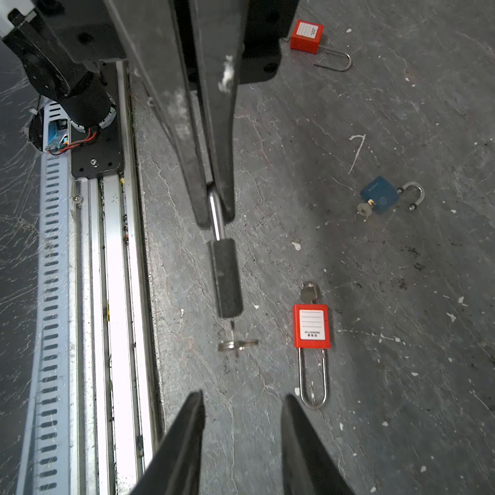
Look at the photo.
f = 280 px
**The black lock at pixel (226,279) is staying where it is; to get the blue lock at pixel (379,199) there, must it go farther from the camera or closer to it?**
closer

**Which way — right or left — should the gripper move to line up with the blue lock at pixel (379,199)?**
right

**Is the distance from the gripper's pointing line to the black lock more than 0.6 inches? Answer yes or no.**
yes

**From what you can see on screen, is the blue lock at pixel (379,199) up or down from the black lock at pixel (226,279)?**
up

